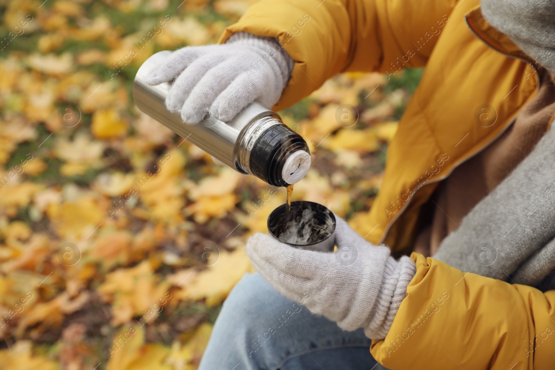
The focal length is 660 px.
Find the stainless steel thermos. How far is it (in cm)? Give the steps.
Position in the image: (233, 137)
Edges: (133, 86), (306, 169)
Span in pixels = √((306 − 133)² + (169 − 86)²) = 192 px
Real span ≈ 20.1 cm
Depth = focal length × real span ÷ span in pixels = 660 × 20.1 ÷ 192 = 69.1 cm
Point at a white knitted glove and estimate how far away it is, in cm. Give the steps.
Position in the image: (338, 279)
Edges: (246, 250), (403, 297)
Span in pixels = √((403 − 246)² + (297 − 250)²) = 164 px
Real span ≈ 16.8 cm
Depth = focal length × real span ÷ span in pixels = 660 × 16.8 ÷ 164 = 67.6 cm
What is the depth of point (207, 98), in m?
0.696
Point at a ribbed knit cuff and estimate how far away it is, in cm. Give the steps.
Position in the image: (391, 295)
Edges: (373, 338), (405, 256)
Span in pixels = √((405 − 373)² + (338 − 256)²) = 88 px
Real span ≈ 9.1 cm
Depth = focal length × real span ÷ span in pixels = 660 × 9.1 ÷ 88 = 68.2 cm
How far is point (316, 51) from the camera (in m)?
0.802
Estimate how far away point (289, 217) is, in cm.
71.9
